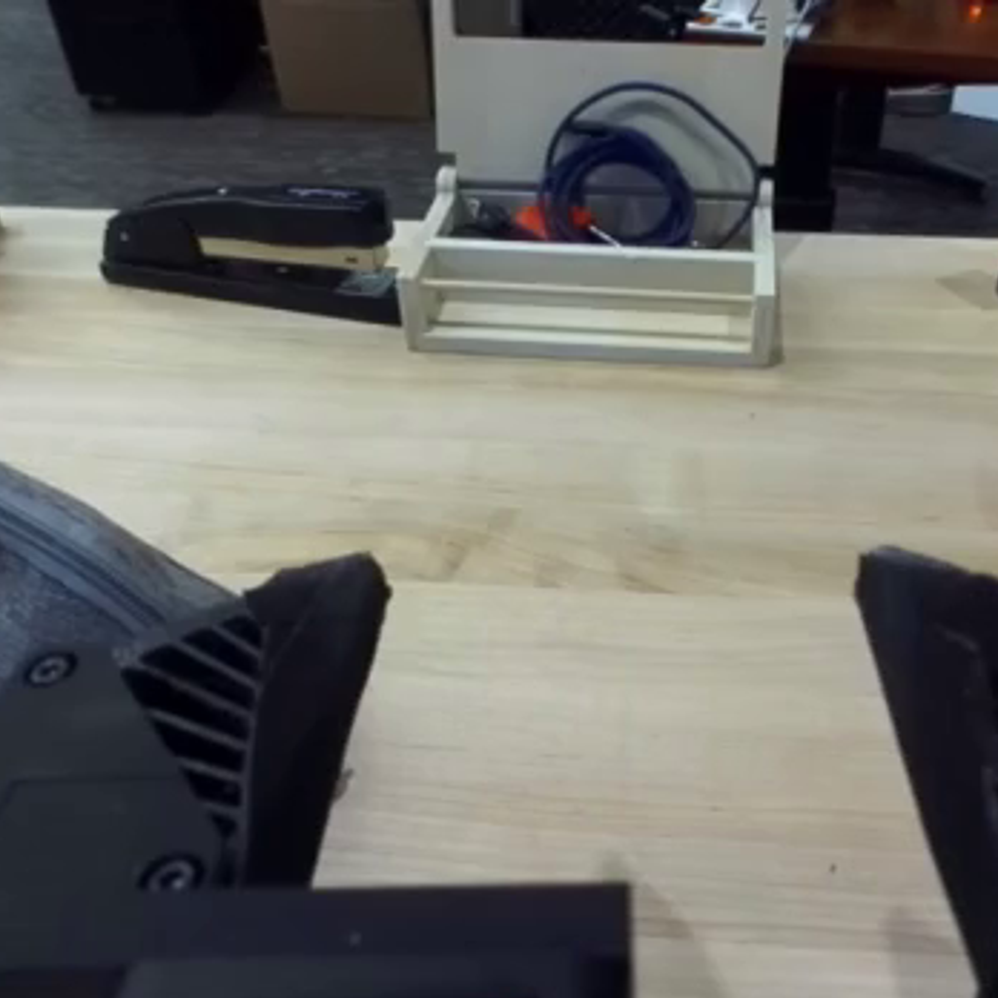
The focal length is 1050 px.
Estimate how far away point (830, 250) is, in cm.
62.0
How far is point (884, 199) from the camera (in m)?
2.719
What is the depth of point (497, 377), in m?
0.518
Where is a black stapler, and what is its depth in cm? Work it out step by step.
Position in the image: (253, 245)
Edge pixels: (249, 301), (264, 187)
Size in the image = √((264 − 249)² + (301 − 187)²) = 115 px
Physical size ≈ 6.2 cm
Distance from the camera = focal length × physical size / size in the image = 1050 × 6.2 / 115 = 56.6 cm
